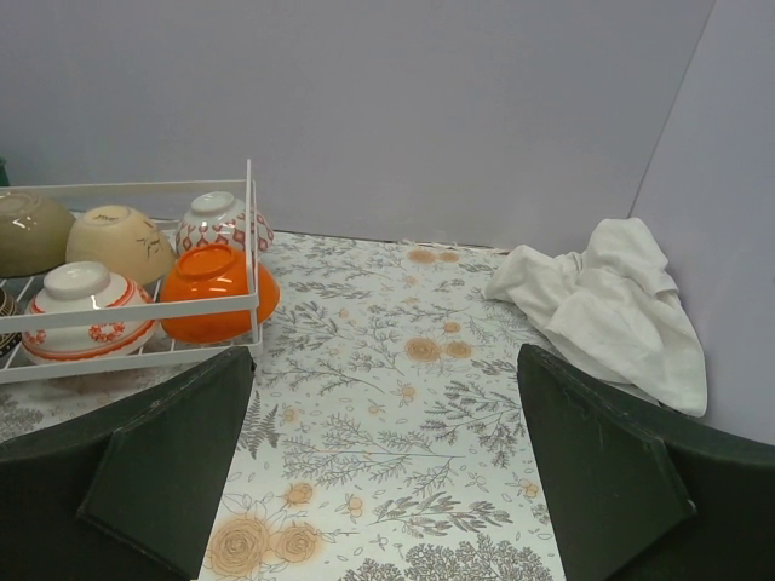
**Forward distance along the approach axis, fingertips to the orange bowl at (211, 271)? (Unit: cm)**
21.1 centimeters

**How far is the orange bowl at (211, 271) displaced sideways from the gripper fingers? (Unit: cm)**
15.9 centimeters to the left

**Does the red-patterned white bowl at (213, 220) lie left or right of the jaws?**
Left

**remaining TCP advance to the red-patterned white bowl at (213, 220)? (Unit: cm)**
32.0 centimeters

